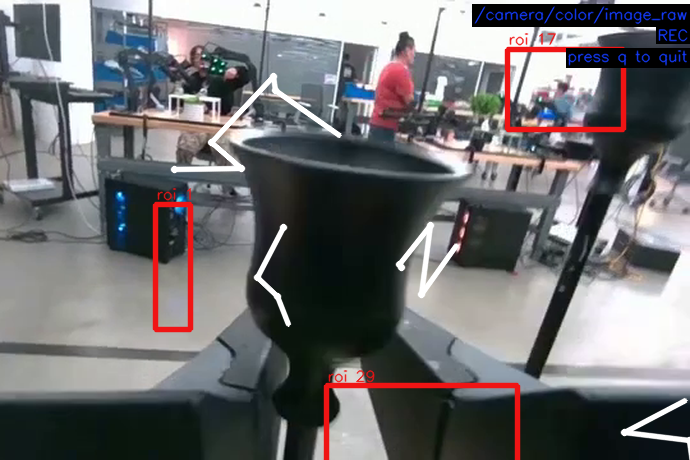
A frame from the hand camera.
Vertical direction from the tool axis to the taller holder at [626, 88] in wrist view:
Up
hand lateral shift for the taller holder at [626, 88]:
83mm to the right
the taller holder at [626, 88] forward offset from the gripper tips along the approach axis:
25mm
